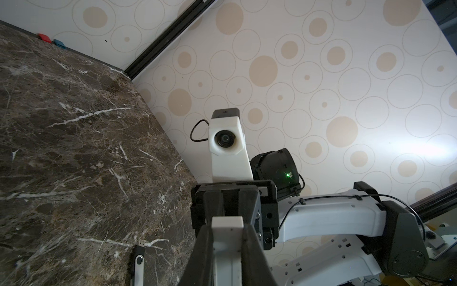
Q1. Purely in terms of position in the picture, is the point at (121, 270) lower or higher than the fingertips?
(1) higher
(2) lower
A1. 2

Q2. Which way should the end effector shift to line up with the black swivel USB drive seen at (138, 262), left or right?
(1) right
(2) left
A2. 2

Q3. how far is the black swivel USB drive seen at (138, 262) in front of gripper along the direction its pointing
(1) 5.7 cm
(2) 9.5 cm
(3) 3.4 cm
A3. 2

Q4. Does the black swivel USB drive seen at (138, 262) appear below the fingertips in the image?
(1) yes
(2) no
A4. 1

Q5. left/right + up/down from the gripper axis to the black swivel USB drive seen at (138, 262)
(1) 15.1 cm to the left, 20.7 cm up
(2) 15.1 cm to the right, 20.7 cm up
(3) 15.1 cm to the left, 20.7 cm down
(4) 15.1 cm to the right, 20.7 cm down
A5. 3

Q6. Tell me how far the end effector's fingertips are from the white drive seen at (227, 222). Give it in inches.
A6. 0.4 in

